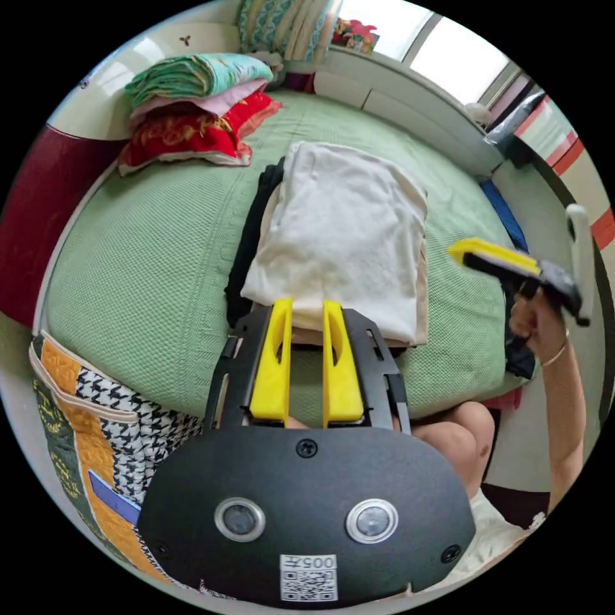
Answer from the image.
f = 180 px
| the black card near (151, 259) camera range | No black card in view. |
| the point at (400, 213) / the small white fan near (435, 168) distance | Small white fan not found. |
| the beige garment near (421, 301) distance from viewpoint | 30.5 centimetres. |
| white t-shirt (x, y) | (346, 237) |
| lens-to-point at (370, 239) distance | 25.1 centimetres. |
